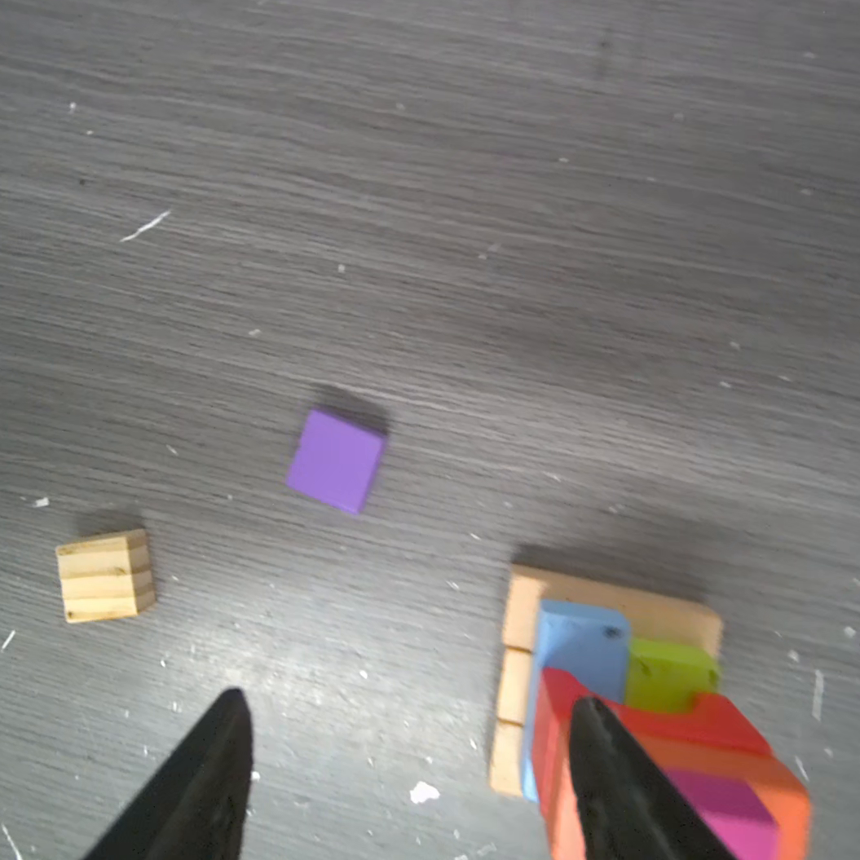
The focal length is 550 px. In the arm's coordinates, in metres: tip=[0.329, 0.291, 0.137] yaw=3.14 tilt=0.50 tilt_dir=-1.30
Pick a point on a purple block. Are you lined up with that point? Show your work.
Purple block: pixel (333, 468)
Where the gripper would land: (453, 549)
Offset right in the image ≈ -0.043 m
Offset up in the image ≈ 0.032 m
Image right, in the arm's axes = (cos(yaw), sin(yaw)) = (cos(3.14), sin(3.14)) = (-1.000, 0.002)
Image up, in the arm's axes = (-sin(yaw), cos(yaw)) = (-0.002, -1.000)
Move = offset right × image right + offset up × image up = -0.043 × (-1.000, 0.002) + 0.032 × (-0.002, -1.000) = (0.043, -0.032) m
Goal = tip + move = (0.329, 0.291) + (0.043, -0.032) = (0.372, 0.259) m
Distance to move = √(0.043² + (-0.032)²) = 0.054 m
Lined up (within 0.02 m)? 0.054 ≥ 0.02, so no
